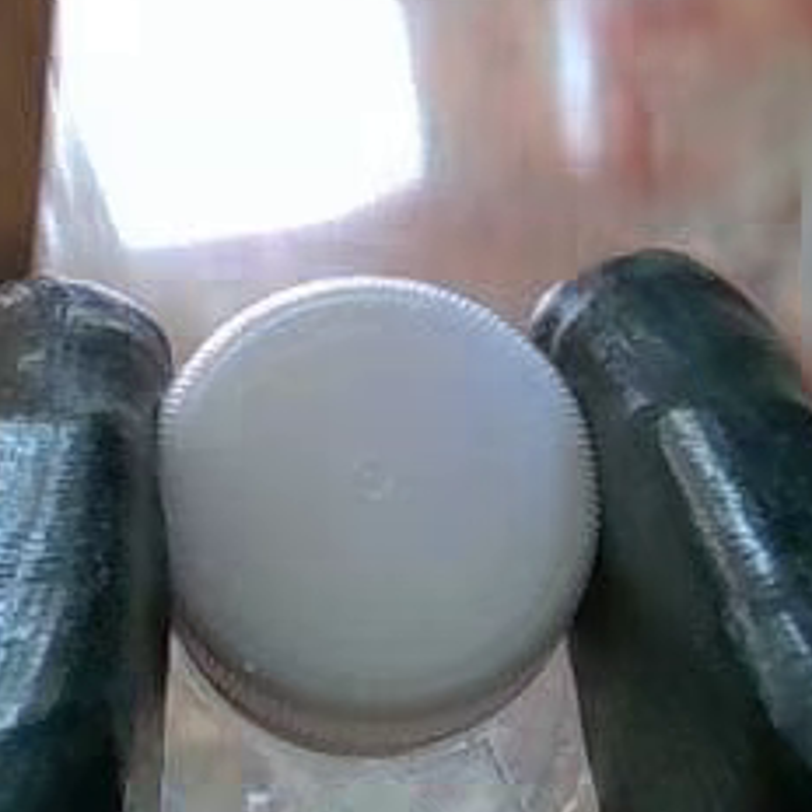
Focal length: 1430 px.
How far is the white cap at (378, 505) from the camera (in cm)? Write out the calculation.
Actual size ≈ 2.8 cm
Edge pixels: (378, 281), (378, 750)
Size in pixels = 750 - 281 = 469 px
Depth = focal length · actual size / size in pixels = 1430 · 2.8 / 469 = 8.5 cm
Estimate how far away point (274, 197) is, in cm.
38.9
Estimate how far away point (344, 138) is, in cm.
40.5
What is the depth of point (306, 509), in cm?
8.4
